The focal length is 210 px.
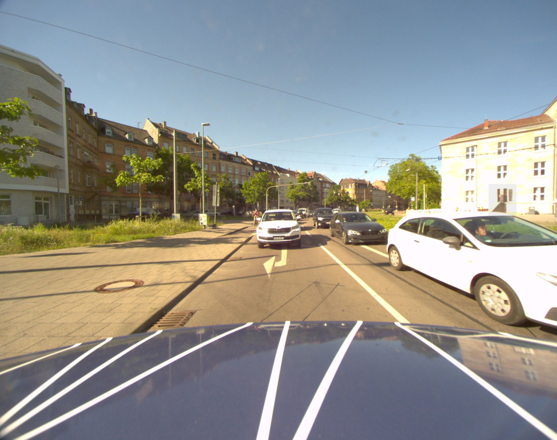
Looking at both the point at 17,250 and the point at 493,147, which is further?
the point at 493,147

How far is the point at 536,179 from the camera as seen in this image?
28056 millimetres

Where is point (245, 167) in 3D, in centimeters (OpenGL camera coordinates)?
(-1040, 1704, -6866)

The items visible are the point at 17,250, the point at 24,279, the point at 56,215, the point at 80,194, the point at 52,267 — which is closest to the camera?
the point at 24,279

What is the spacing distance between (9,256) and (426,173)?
73416 mm

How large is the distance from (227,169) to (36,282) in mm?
61149

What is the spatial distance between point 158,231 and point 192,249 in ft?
20.4

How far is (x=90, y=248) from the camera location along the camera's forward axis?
922 cm

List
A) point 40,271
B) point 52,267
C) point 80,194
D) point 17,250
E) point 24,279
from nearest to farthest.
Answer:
point 24,279, point 40,271, point 52,267, point 17,250, point 80,194

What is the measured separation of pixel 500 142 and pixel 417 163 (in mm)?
27601

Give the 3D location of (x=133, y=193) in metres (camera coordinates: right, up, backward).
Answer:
(-29.66, 5.43, -45.29)

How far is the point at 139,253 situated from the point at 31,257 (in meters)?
3.12

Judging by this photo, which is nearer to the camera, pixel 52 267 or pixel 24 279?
pixel 24 279

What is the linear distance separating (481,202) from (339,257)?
127ft

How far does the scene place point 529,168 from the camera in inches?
1115

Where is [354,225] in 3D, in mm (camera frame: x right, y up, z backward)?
(3447, -232, -9521)

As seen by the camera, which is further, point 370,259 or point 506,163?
point 506,163

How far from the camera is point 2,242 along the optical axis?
8.25 metres

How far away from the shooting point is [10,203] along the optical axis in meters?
24.1

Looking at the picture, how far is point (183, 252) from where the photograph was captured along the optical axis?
8.52m

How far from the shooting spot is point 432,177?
196 feet

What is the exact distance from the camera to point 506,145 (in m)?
30.9

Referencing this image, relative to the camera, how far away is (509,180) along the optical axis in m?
29.7
